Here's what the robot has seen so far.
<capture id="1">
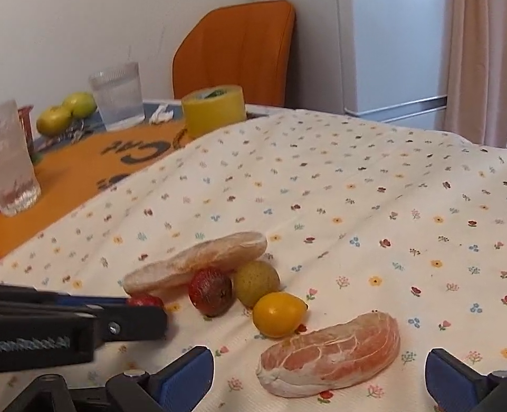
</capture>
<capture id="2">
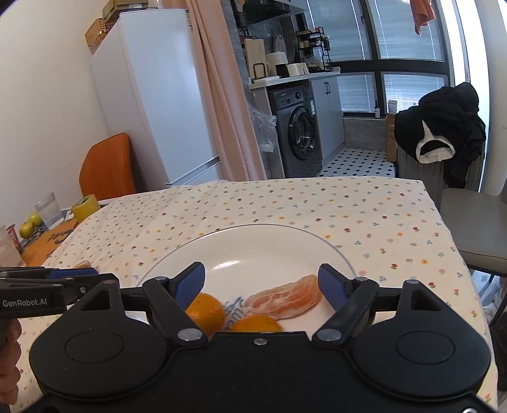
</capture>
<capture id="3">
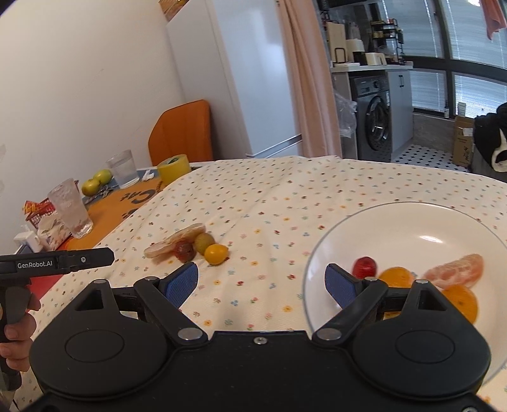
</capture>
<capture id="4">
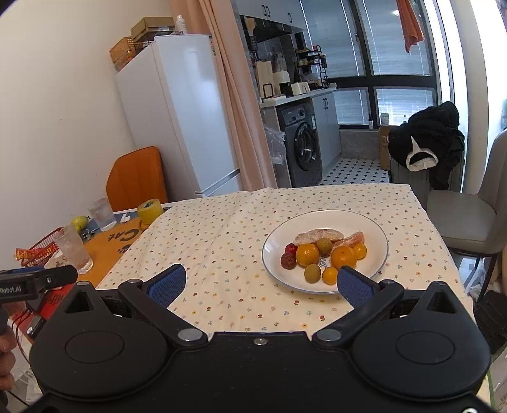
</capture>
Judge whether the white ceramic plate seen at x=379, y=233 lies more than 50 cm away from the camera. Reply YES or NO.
NO
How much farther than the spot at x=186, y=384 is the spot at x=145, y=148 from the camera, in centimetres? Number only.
118.2
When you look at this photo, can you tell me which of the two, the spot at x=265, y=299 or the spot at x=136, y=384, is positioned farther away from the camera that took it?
spot at x=265, y=299
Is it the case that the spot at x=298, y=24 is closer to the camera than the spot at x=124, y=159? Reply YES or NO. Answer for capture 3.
NO
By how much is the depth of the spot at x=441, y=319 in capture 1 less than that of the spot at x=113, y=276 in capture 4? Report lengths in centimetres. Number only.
26.9
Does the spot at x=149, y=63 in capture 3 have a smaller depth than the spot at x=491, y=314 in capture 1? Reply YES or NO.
NO
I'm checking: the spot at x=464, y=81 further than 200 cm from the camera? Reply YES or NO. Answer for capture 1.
NO
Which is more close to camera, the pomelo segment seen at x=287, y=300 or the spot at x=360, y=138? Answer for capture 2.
pomelo segment seen at x=287, y=300
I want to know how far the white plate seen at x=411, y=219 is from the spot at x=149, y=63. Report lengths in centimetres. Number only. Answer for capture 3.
142.9
